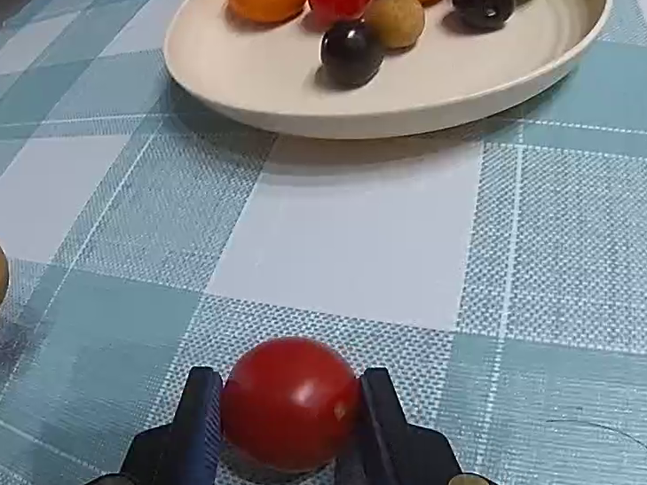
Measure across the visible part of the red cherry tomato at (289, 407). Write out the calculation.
Real span ≈ 3.4 cm
Endpoints: (288, 337), (292, 479)
Span in the image = sqrt((292 - 288)^2 + (479 - 337)^2) = 142 px
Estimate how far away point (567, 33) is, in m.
0.195
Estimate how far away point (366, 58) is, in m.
0.202
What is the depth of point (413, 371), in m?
0.138
